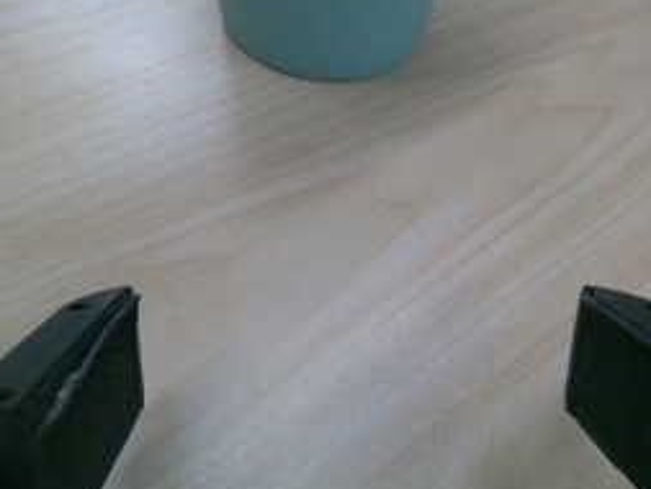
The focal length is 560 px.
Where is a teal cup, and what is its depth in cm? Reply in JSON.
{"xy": [328, 27], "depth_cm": 15.8}
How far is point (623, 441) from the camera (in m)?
0.084
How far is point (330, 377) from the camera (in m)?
0.125
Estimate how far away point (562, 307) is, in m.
0.139
